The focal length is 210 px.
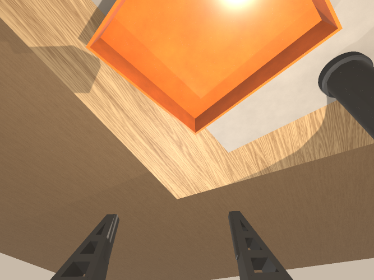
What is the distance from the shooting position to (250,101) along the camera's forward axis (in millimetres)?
474

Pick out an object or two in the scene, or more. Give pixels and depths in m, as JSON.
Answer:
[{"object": "bin", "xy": [210, 43], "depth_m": 0.391}]

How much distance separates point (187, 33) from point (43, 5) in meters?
0.250

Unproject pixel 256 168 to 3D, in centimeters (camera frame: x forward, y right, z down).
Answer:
(62.9, 20.7, 8.6)

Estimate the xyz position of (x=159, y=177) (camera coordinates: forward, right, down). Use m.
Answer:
(0.663, -0.086, 0.117)

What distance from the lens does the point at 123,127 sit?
0.532 m

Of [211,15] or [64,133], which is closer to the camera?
[211,15]

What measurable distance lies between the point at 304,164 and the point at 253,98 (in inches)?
69.99

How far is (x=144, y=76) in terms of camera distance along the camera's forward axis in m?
0.431

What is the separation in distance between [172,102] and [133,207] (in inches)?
90.37

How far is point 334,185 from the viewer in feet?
7.054

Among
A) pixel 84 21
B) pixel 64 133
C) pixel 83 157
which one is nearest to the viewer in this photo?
pixel 84 21

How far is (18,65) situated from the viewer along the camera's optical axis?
1369mm

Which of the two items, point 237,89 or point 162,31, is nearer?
point 162,31

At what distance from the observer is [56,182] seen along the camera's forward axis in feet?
7.195

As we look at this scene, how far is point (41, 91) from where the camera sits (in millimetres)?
1491

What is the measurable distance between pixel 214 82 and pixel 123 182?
6.441ft

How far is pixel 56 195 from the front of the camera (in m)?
2.358
